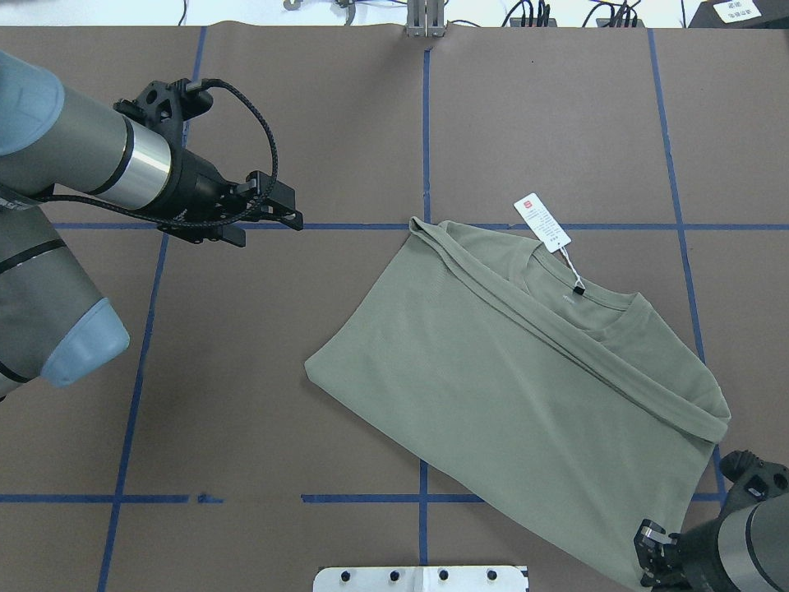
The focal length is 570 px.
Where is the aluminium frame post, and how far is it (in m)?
(424, 18), 0.991 m
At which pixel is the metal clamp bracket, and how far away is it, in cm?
(349, 6), 119.0 cm
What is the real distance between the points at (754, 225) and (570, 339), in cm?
35.8
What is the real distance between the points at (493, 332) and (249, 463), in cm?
37.8
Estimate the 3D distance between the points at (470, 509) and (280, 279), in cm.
42.8
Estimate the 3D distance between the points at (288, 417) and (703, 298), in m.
0.628
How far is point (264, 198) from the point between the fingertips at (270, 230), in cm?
11.5
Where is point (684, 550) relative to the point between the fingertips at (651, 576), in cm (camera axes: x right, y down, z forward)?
-1.1, -8.0, -11.3
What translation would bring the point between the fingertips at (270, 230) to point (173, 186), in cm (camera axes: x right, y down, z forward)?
-3.9, -2.1, -16.7
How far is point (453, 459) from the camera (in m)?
0.758
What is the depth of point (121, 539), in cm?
73.5
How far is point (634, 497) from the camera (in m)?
0.754
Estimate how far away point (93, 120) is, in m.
0.450
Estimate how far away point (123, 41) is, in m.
1.026
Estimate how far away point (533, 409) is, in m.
0.789
